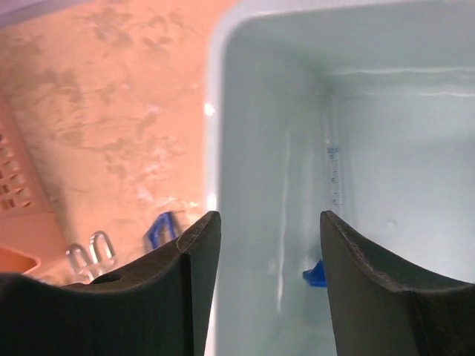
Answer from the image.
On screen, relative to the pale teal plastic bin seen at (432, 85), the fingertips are lower.
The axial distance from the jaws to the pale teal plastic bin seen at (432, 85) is 14.5cm.
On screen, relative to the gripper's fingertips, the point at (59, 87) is higher.
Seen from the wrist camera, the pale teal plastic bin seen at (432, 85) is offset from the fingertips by 13.2cm right.
